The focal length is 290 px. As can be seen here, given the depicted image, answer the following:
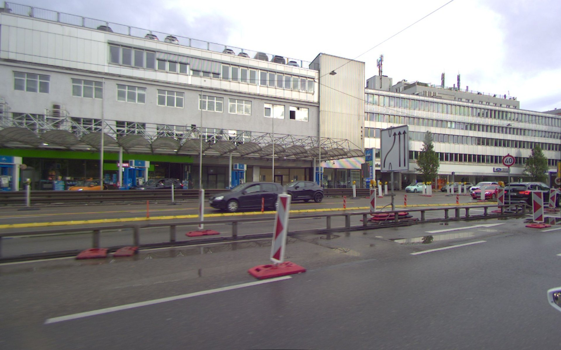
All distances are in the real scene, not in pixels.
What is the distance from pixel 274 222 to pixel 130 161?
25343mm

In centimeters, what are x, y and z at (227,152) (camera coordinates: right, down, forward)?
(-647, -276, 3352)

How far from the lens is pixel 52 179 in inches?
1301

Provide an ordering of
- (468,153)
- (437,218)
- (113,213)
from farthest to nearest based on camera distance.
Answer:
(468,153) > (113,213) > (437,218)

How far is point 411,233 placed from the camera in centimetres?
821

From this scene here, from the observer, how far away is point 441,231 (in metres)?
8.50

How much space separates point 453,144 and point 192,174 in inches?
1985

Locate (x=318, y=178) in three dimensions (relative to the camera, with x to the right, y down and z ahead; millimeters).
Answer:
(3527, 164, 28487)

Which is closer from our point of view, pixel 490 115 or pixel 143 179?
pixel 143 179

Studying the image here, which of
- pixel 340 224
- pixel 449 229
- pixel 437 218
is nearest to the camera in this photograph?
pixel 449 229

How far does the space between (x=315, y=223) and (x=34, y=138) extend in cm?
2800

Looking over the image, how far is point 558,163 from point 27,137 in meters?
49.1

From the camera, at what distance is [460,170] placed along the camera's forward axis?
190ft

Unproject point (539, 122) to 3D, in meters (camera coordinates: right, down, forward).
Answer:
(64.42, -13.23, 72.26)

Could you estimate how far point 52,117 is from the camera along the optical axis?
24.1 metres

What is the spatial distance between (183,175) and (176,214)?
75.7 feet

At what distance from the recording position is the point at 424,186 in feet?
110

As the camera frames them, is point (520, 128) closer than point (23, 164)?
No

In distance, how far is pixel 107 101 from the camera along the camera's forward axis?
1214 inches

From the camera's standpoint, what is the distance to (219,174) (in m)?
41.3

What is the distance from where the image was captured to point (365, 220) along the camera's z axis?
35.8ft

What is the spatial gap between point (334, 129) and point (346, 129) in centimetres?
193

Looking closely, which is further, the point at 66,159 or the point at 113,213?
the point at 66,159
